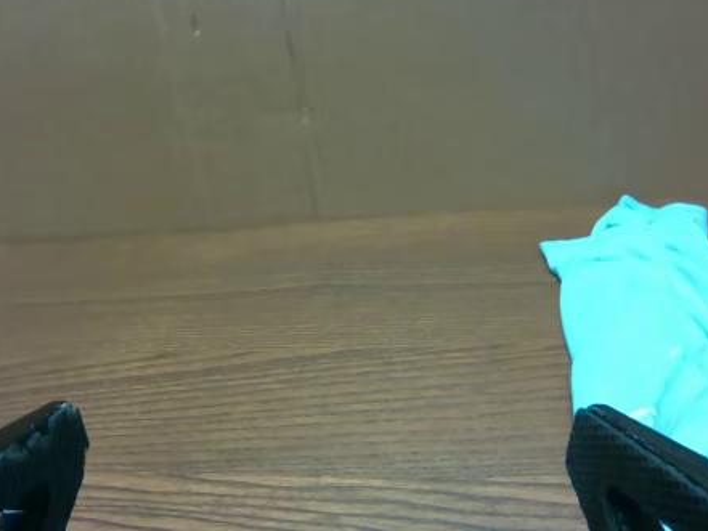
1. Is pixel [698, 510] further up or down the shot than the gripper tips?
Pixel [698, 510] is further down in the shot.
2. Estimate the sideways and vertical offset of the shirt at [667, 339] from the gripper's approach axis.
You'd move 238 millimetres right and 143 millimetres down.
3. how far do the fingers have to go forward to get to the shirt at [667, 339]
231 millimetres from the fingertips.
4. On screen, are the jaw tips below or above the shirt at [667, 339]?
In the image, the jaw tips are below the shirt at [667, 339].
